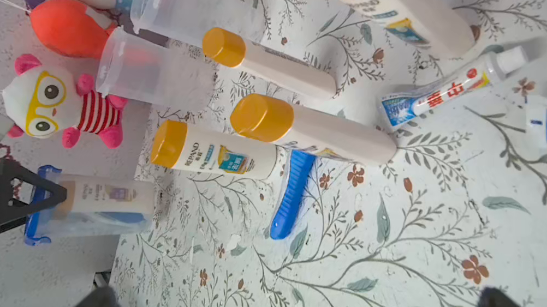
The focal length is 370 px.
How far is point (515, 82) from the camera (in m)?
0.219
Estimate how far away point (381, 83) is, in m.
0.298
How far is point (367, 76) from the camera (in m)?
0.311
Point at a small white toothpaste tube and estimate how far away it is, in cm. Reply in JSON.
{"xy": [486, 72], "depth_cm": 21.6}
